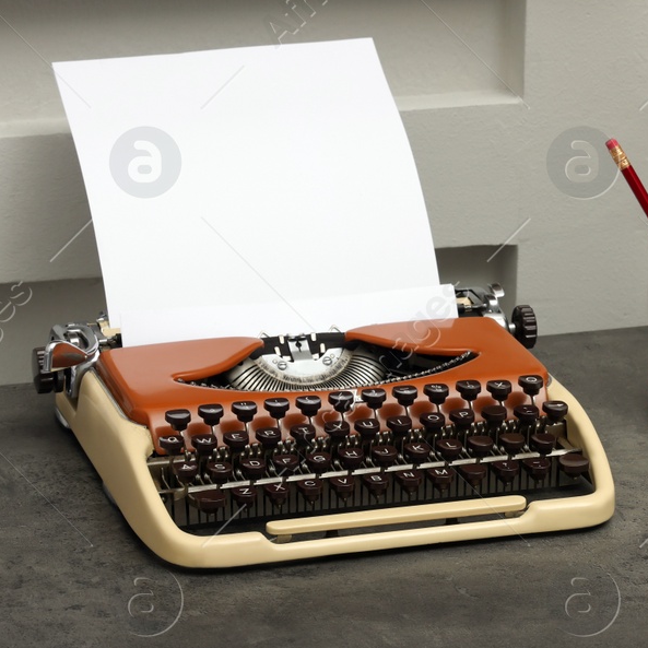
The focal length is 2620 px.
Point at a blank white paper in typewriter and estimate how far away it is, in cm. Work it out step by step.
Location: (251, 192)
Opposite edges: (73, 137), (431, 248)
Size in pixels = √((431 - 73)² + (248 - 137)²) = 375 px
Real size ≈ 23.0 cm
Depth = focal length · real size / size in pixels = 2620 · 23.0 / 375 = 160.7 cm
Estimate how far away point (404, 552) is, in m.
1.444
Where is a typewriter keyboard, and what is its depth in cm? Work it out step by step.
Location: (365, 451)
Opposite edges: (149, 466), (568, 437)
Size in pixels = √((568 - 149)² + (466 - 437)²) = 420 px
Real size ≈ 23.5 cm
Depth = focal length · real size / size in pixels = 2620 · 23.5 / 420 = 146.6 cm
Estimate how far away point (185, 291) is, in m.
1.579
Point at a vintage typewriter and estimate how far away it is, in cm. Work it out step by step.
Location: (332, 437)
Opposite edges: (59, 416), (600, 443)
Size in pixels = √((600 - 59)² + (443 - 416)²) = 542 px
Real size ≈ 30.4 cm
Depth = focal length · real size / size in pixels = 2620 · 30.4 / 542 = 147.0 cm
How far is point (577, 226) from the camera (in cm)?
182.4
